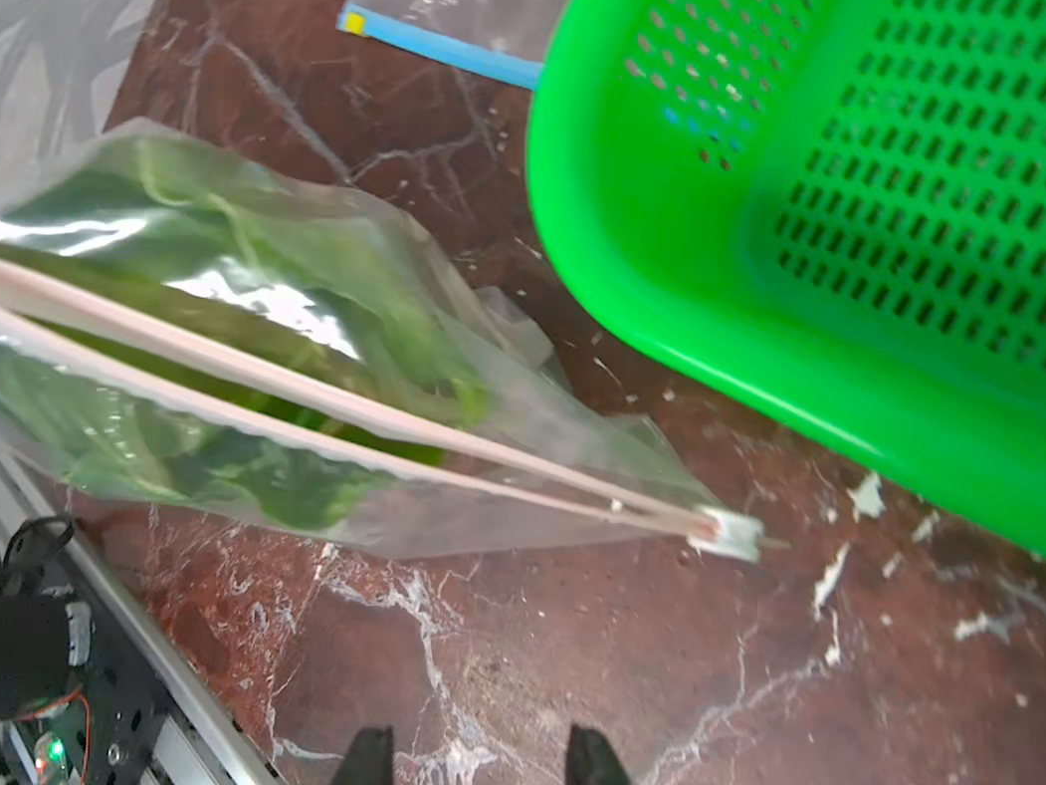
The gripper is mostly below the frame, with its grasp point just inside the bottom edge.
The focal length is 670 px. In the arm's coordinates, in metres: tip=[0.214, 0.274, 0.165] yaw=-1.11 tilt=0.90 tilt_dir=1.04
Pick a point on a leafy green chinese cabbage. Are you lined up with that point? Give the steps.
Leafy green chinese cabbage: pixel (202, 259)
Where the gripper would land, going straight down: (750, 651)
Gap right in the image: about -0.080 m
Gap up in the image: about 0.090 m
Image right, in the arm's axes = (cos(yaw), sin(yaw)) = (cos(-1.11), sin(-1.11)) = (0.445, -0.896)
Image up, in the arm's axes = (-sin(yaw), cos(yaw)) = (0.896, 0.445)
Move = gap right * image right + gap up * image up = -0.080 * (0.445, -0.896) + 0.090 * (0.896, 0.445) = (0.045, 0.112) m
Target = tip + move = (0.214, 0.274) + (0.045, 0.112) = (0.259, 0.386) m
Length of the move = sqrt(0.045^2 + 0.112^2) = 0.121 m
Lined up (within 0.02 m)? 0.121 >= 0.02, so no
